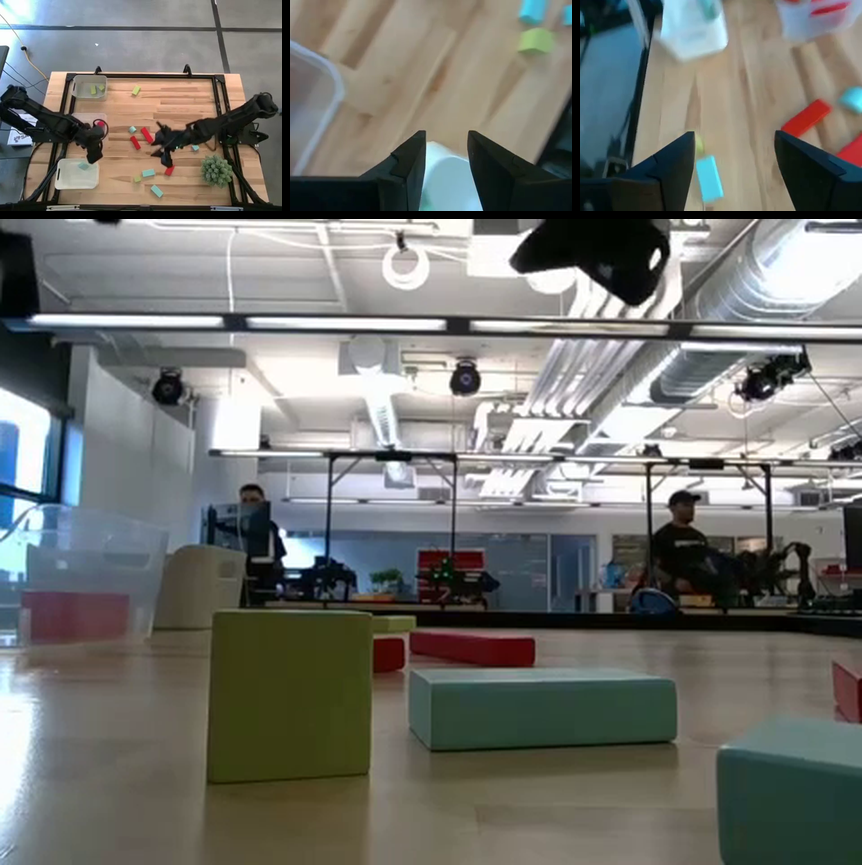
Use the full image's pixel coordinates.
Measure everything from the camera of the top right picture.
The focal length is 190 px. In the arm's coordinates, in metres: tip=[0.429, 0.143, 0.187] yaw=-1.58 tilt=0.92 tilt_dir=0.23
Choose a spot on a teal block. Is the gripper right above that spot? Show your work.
Teal block: pixel (710, 179)
Where the gripper would land: (765, 184)
Offset right in the picture ≈ -0.076 m
Offset up in the picture ≈ 0.006 m
Picture right, in the arm's axes = (cos(yaw), sin(yaw)) = (cos(-1.58), sin(-1.58)) = (-0.009, -1.000)
Picture up, in the arm's axes = (-sin(yaw), cos(yaw)) = (1.000, -0.009)
Move = offset right × picture right + offset up × picture up = -0.076 × (-0.009, -1.000) + 0.006 × (1.000, -0.009) = (0.007, 0.076) m
Goal = tip + move = (0.429, 0.143) + (0.007, 0.076) = (0.436, 0.219) m
Length of the move = √(0.007² + 0.076²) = 0.076 m
Lined up (within 0.02 m)? 0.076 ≥ 0.02, so no
